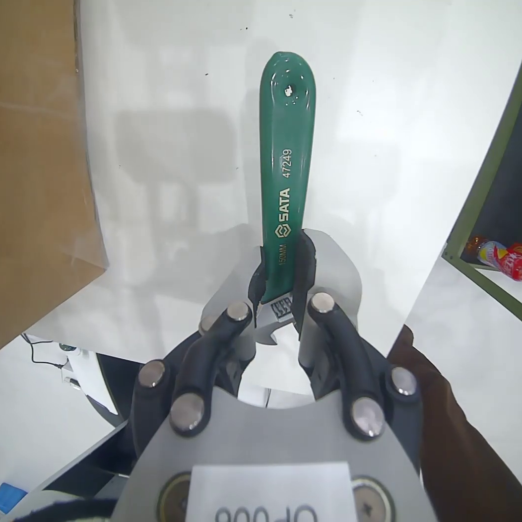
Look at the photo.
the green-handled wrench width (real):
2.1 centimeters.
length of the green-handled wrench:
11.1 centimeters.
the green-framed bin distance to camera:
55.2 centimeters.
